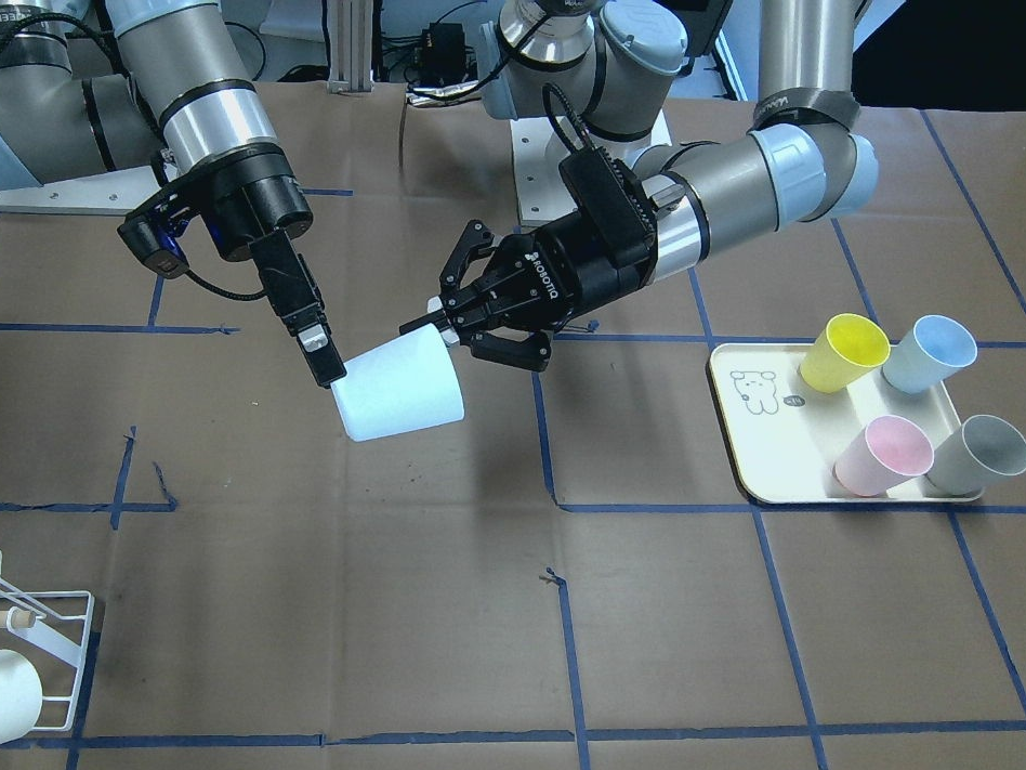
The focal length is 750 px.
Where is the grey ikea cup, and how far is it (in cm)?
(975, 457), 85.3 cm
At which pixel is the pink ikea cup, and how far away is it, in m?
(890, 452), 0.877 m
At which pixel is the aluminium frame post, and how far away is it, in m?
(350, 21), 1.090 m
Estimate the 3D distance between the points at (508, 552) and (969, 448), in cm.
54.6
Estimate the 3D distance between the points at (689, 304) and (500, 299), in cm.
56.7
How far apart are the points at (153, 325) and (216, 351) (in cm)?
9.1
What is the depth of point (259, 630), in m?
0.779
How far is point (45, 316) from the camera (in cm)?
95.8
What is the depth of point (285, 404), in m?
0.914
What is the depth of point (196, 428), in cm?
89.9
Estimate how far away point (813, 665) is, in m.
0.791
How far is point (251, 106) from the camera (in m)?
0.538
